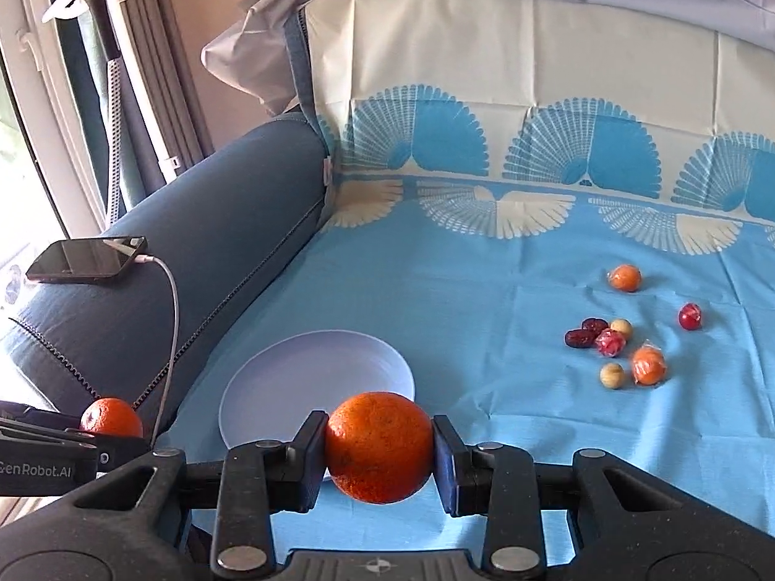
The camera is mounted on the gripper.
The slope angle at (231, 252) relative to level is 79°.
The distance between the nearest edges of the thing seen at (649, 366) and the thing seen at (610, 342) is 2.3 cm.
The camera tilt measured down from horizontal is 36°.
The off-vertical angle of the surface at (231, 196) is 45°.
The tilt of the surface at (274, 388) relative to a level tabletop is 12°.
